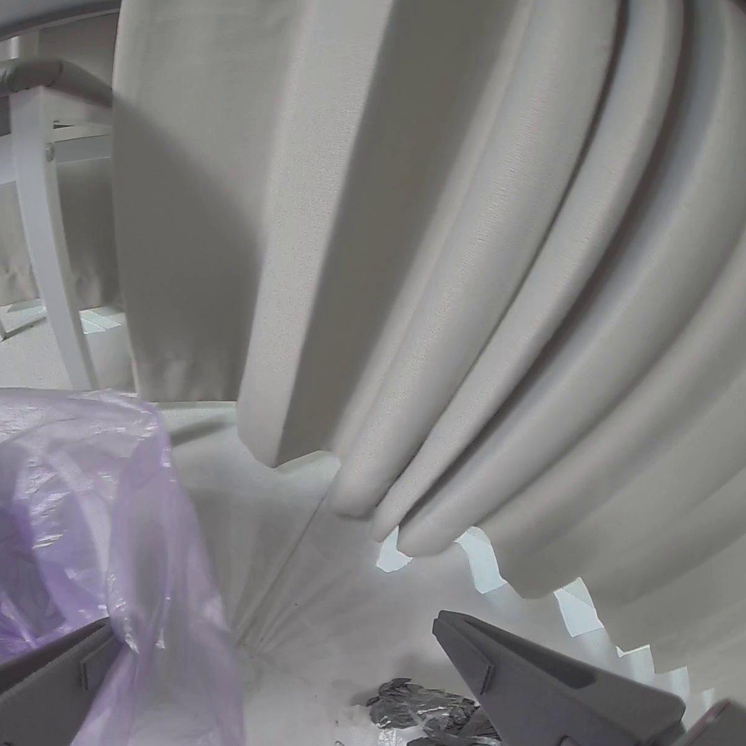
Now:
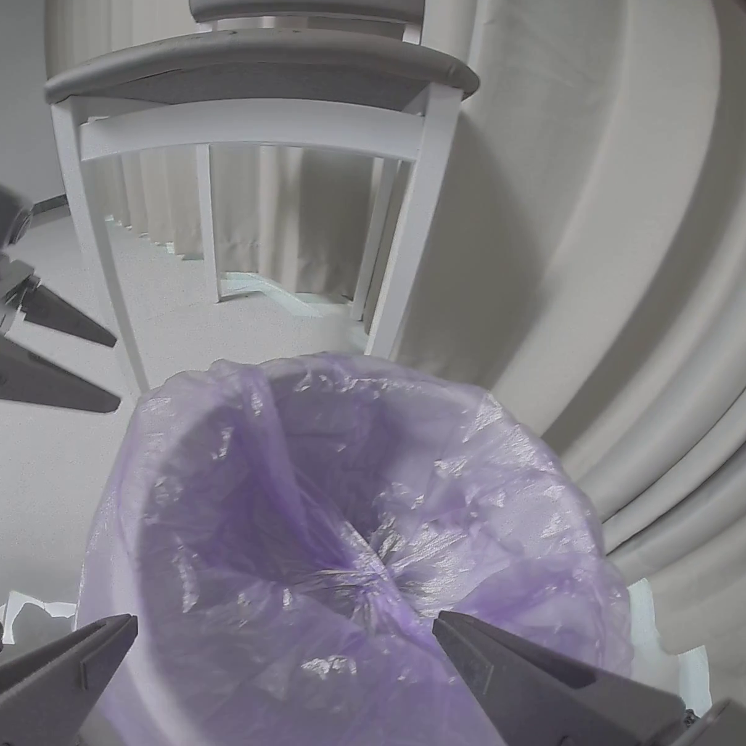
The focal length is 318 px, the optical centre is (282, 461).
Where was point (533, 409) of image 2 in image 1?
[272, 387]
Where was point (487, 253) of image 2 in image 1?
[184, 233]
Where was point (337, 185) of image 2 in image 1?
[85, 193]
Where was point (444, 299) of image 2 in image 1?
[160, 295]
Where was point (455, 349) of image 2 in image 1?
[197, 341]
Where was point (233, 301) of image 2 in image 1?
[19, 334]
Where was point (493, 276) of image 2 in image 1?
[201, 255]
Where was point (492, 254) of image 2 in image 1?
[190, 232]
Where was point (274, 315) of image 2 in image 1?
[55, 341]
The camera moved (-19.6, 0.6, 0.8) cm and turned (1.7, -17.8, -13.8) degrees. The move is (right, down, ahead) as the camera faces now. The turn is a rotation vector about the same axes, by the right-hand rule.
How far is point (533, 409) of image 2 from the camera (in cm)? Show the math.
Same point in image 1: (272, 387)
Lens distortion: too large to triangulate
Depth ≈ 32.9 cm
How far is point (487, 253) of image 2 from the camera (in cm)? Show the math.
Same point in image 1: (184, 233)
Lens distortion: too large to triangulate
Depth ≈ 29.8 cm
